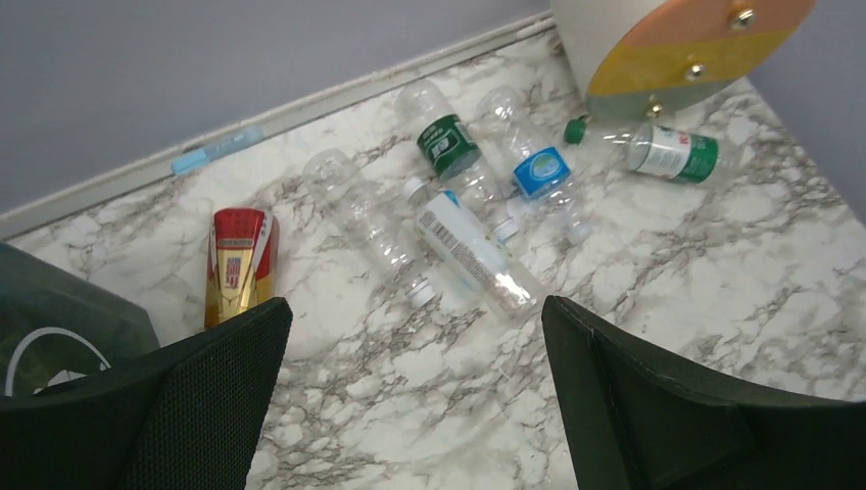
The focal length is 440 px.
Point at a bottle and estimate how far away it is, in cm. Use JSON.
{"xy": [341, 189], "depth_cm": 56.3}
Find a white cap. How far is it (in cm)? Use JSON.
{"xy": [422, 293], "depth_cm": 53.3}
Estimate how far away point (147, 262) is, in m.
0.51
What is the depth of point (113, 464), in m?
0.07
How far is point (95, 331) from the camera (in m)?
0.36
